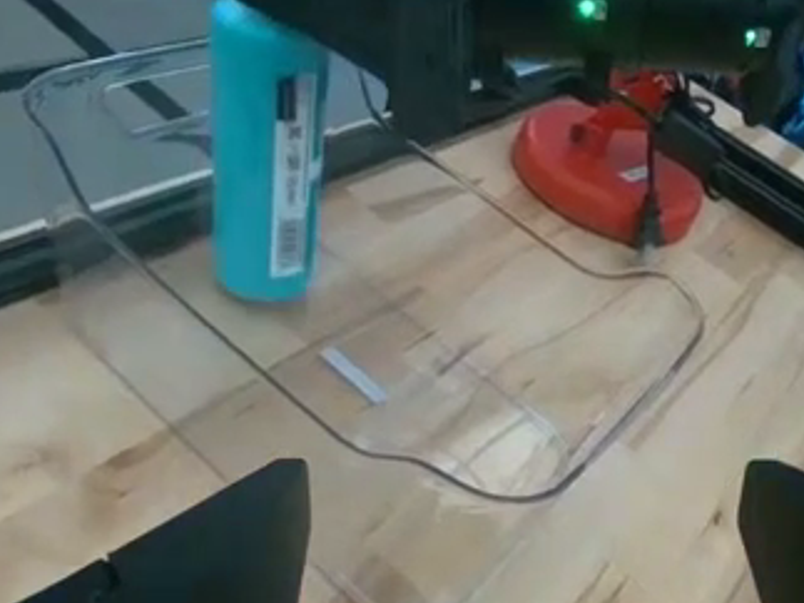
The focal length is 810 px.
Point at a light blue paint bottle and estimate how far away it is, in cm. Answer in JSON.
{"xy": [267, 125], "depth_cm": 34.0}
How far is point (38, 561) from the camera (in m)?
0.288
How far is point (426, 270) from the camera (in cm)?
48.0
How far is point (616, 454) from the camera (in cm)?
42.2
